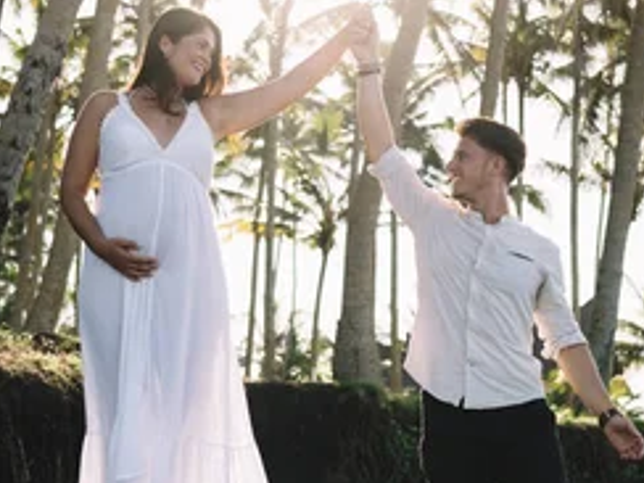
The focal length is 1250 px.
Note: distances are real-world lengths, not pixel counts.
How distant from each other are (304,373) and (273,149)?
9925 millimetres

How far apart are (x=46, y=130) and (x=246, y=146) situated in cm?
863

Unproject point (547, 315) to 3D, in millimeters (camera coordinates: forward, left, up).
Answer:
(4165, -759, -249)

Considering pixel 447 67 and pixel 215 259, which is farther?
pixel 447 67

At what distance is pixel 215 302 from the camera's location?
3934mm

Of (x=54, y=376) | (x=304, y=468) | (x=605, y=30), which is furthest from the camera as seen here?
(x=605, y=30)

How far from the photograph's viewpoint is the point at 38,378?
8381 millimetres

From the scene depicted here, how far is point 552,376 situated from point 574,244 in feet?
16.9

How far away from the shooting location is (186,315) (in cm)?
384

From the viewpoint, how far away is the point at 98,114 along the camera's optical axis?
12.9 ft

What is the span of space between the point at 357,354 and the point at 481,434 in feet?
34.5

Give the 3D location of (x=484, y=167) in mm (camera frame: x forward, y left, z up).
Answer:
(4075, -531, 241)

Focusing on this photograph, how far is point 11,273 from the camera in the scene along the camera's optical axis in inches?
1751

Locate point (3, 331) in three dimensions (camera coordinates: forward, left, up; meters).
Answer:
(9.81, 2.40, -0.69)

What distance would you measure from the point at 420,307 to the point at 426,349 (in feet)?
0.49

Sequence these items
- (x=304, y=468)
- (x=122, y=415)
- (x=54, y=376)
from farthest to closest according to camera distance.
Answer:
(x=304, y=468) > (x=54, y=376) > (x=122, y=415)

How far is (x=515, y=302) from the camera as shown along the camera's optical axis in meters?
4.02

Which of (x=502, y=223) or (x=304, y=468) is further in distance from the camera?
(x=304, y=468)

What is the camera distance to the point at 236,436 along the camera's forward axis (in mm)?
3904

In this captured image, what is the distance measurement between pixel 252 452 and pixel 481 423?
0.73 m

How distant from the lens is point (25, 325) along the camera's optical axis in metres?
17.6

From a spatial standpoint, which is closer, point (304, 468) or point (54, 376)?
point (54, 376)

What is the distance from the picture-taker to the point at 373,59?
169 inches
